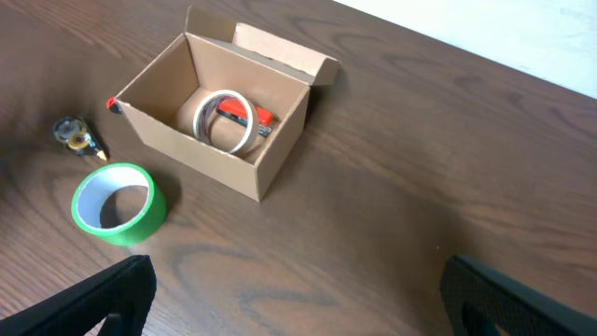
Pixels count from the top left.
Where in the image can you see any roll? (Use 'unknown' if it's out of view.)
=> (222, 119)
